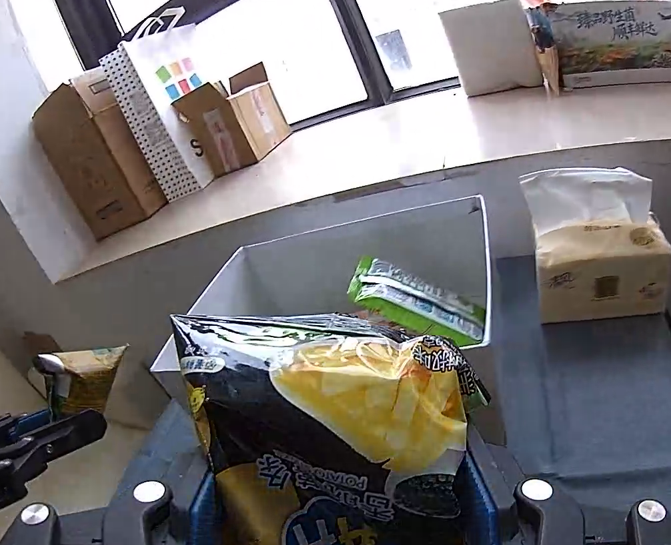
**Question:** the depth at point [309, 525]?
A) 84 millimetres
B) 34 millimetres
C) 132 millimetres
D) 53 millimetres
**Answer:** A) 84 millimetres

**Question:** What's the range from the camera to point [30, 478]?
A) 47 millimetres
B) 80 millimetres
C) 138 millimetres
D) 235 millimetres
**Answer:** C) 138 millimetres

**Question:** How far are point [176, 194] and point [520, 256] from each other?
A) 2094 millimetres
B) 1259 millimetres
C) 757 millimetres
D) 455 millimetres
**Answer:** C) 757 millimetres

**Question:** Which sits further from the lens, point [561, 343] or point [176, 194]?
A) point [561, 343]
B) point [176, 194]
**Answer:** B) point [176, 194]

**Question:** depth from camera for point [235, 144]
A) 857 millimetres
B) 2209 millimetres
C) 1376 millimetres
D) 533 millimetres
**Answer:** A) 857 millimetres

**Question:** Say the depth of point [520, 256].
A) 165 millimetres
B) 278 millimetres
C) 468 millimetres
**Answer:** C) 468 millimetres

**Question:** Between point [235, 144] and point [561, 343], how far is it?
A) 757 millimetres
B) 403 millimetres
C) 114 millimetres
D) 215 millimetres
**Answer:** A) 757 millimetres

